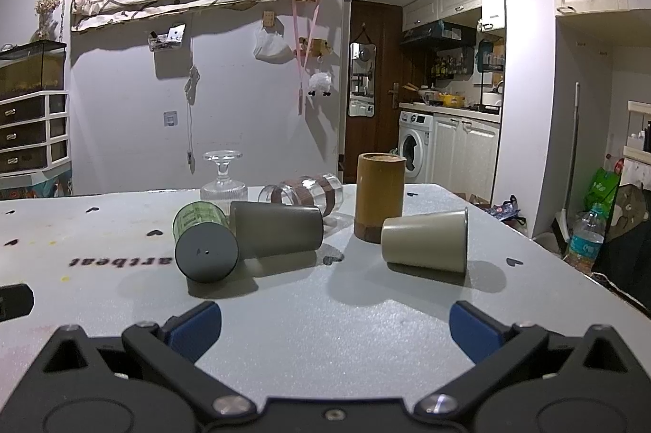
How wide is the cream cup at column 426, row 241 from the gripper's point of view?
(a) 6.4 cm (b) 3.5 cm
(a)
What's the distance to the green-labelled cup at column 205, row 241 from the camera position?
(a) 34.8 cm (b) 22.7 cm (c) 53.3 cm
(a)
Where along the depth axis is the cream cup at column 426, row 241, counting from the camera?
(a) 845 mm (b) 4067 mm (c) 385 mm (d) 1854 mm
(c)
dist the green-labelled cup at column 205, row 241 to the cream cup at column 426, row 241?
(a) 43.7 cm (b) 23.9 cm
(b)
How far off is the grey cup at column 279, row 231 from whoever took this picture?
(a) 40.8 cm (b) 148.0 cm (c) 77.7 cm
(a)
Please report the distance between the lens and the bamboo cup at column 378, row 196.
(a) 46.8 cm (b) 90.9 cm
(a)
